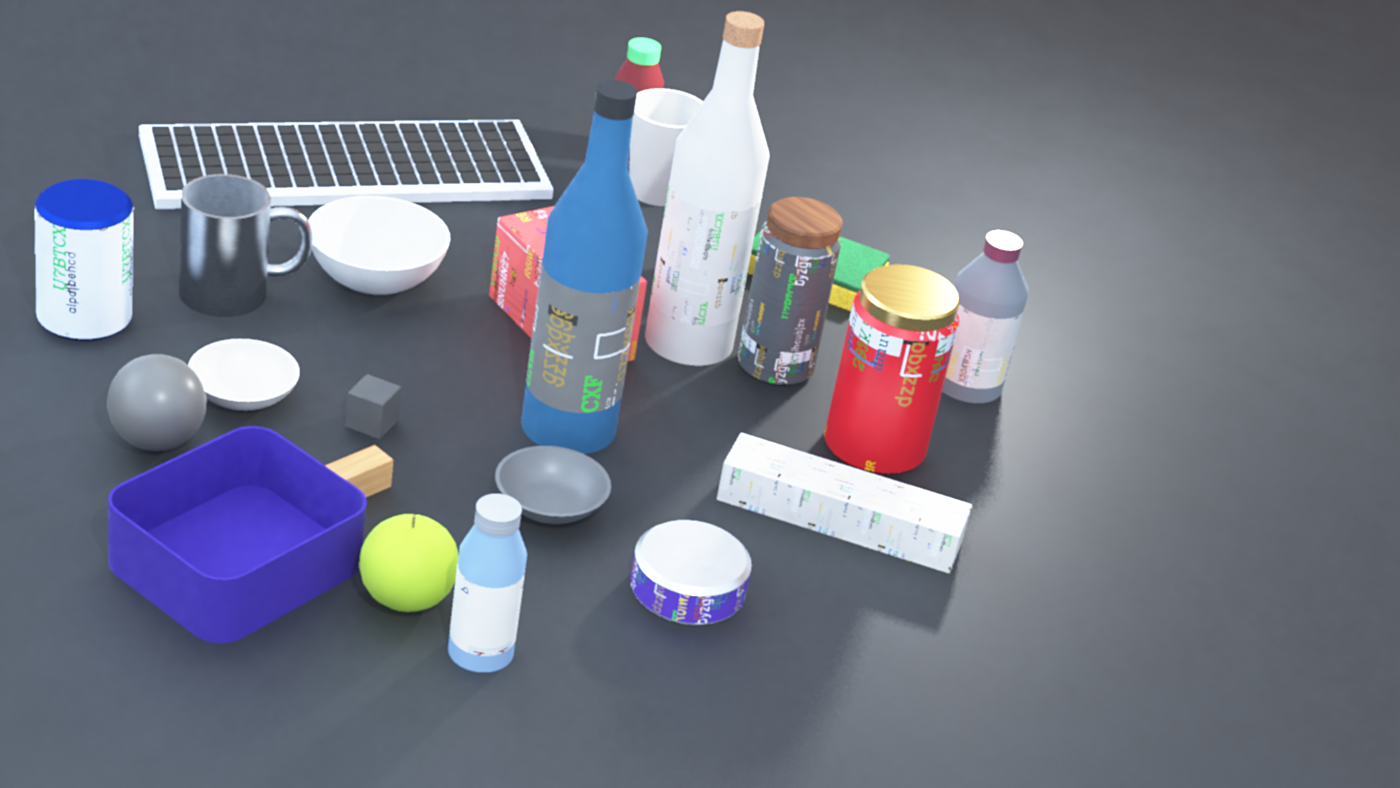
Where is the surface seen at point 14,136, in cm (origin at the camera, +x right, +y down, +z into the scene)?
(-61.8, -23.2, 207.8)

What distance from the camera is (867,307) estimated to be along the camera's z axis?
5.834ft

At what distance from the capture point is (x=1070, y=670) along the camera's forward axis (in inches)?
66.11

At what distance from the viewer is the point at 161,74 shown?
2.214 meters

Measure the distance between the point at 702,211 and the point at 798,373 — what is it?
16.6 centimetres

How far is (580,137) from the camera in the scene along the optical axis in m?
2.236

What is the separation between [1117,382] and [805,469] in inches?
14.90

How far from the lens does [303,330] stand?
6.208 ft

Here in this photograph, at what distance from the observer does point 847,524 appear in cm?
175.8

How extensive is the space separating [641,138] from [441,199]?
0.626 feet

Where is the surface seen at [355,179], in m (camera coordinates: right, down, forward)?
(-0.310, -0.193, 2.078)

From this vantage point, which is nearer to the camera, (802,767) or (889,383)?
(802,767)

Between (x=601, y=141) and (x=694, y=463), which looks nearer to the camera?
(x=601, y=141)

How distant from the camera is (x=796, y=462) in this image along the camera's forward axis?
1.779m

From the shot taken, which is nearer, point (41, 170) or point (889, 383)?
point (889, 383)

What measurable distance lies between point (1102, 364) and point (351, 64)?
80.5cm

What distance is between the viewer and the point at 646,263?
2060 mm
